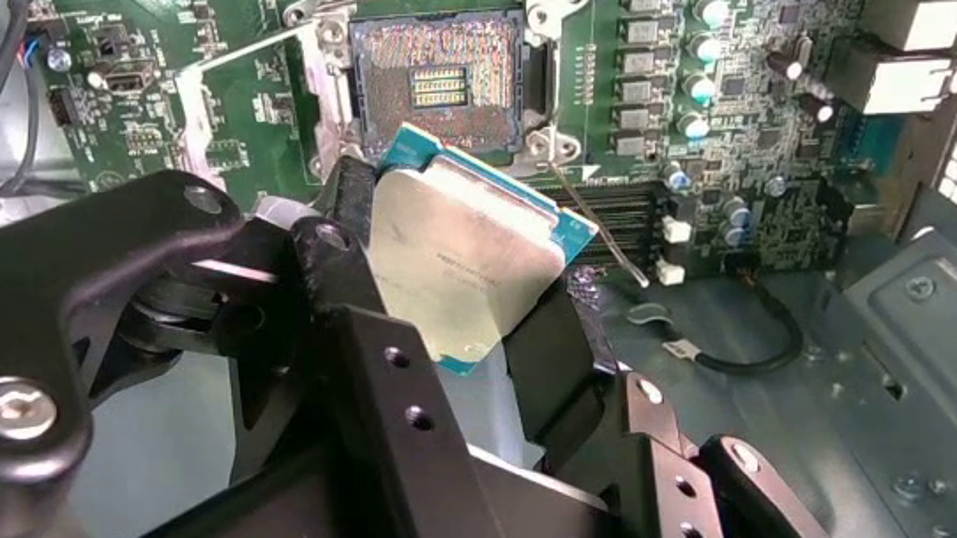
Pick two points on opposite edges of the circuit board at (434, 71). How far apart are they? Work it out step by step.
Real size ≈ 27.9 cm
Opposite edges: (45, 71), (825, 71)
Size in the image = 825 - 45 = 780 px
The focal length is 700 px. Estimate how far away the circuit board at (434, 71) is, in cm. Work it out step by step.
Distance from the camera = focal length · real size / size in the image = 700 · 27.9 / 780 = 25.0 cm
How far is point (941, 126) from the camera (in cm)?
22.6
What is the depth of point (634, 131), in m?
0.257
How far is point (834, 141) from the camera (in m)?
0.261
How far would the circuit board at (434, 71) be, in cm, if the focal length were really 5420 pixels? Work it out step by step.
Distance from the camera = focal length · real size / size in the image = 5420 · 27.9 / 780 = 193.9 cm
